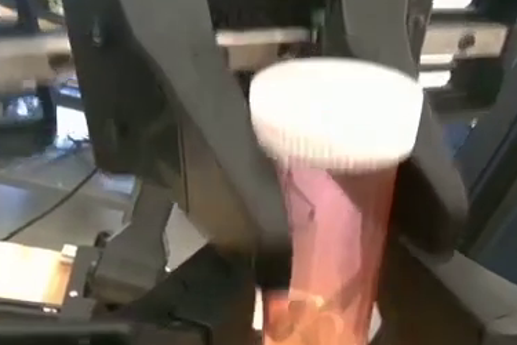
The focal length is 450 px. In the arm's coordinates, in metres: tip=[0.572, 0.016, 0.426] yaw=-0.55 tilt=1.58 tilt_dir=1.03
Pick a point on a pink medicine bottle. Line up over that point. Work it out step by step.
Pink medicine bottle: pixel (335, 105)
Where the gripper would land: (311, 234)
Gap right in the image: about -0.014 m, after correcting for the viewing angle (in raw pixels, the point is right of the landing spot)
Gap up in the image: about -0.034 m, after correcting for the viewing angle (in raw pixels, the point is above the landing spot)
Image right, in the arm's axes = (cos(yaw), sin(yaw)) = (cos(-0.55), sin(-0.55)) = (0.853, -0.523)
Image up, in the arm's axes = (-sin(yaw), cos(yaw)) = (0.523, 0.853)
Move = gap right * image right + gap up * image up = -0.014 * (0.853, -0.523) + (-0.034) * (0.523, 0.853) = (-0.030, -0.022) m
Target = tip + move = (0.572, 0.016) + (-0.030, -0.022) = (0.542, -0.006) m
Distance to move = sqrt((-0.030)^2 + (-0.022)^2) = 0.037 m
Lined up before the move (within 0.02 m)? 0.037 >= 0.02, so no
